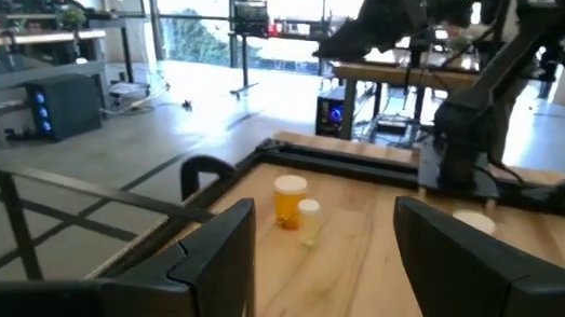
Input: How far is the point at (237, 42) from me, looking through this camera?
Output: 452 centimeters
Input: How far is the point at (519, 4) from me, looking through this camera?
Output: 59 centimeters
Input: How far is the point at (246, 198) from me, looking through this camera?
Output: 11 centimeters
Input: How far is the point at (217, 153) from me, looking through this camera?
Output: 278 centimeters
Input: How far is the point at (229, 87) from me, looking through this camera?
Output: 453 centimeters
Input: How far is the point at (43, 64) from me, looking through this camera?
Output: 309 centimeters
